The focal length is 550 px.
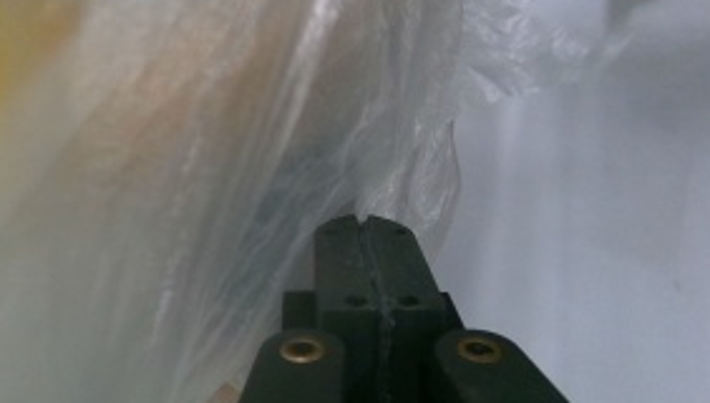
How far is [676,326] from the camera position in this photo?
21.6 cm

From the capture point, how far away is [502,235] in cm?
23.9

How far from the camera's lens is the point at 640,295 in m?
0.224

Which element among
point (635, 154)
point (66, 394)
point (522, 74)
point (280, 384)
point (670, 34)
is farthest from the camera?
point (670, 34)

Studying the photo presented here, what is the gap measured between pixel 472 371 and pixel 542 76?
27.8 cm

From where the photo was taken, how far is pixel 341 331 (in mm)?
80

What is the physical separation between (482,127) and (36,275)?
215 millimetres

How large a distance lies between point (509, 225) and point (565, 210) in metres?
0.028

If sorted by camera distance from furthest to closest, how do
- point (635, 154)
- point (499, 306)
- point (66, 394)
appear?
point (635, 154)
point (499, 306)
point (66, 394)

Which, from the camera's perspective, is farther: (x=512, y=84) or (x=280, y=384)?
(x=512, y=84)

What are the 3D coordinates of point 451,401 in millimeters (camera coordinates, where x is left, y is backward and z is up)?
(-11, -65, -24)

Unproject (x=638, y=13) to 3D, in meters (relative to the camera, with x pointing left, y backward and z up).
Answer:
(-0.178, -0.367, 0.118)

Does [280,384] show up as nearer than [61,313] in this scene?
Yes

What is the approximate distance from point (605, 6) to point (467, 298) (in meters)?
0.253

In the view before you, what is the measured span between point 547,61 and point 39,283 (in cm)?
28.5

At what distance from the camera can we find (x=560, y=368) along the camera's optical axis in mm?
200

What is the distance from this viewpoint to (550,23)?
1.154 ft

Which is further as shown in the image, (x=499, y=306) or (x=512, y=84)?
(x=512, y=84)

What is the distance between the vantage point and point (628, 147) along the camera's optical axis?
282mm

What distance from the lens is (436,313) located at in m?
0.079

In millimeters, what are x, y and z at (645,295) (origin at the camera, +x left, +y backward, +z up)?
(-114, -224, -38)

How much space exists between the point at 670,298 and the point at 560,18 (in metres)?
0.201

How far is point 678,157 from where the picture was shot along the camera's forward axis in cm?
28.0
